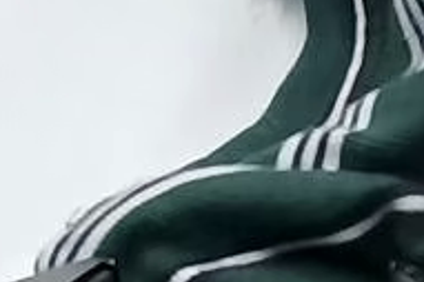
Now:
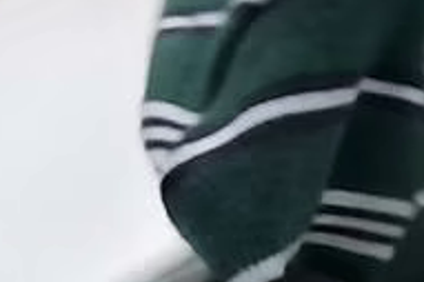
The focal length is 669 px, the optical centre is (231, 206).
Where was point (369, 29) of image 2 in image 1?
moved
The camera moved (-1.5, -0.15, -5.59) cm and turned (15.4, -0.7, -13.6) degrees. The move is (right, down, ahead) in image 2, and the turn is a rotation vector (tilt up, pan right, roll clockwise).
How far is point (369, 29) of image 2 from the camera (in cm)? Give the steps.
Match in image 1: it moved, so can't triangulate
Depth ≈ 7.9 cm
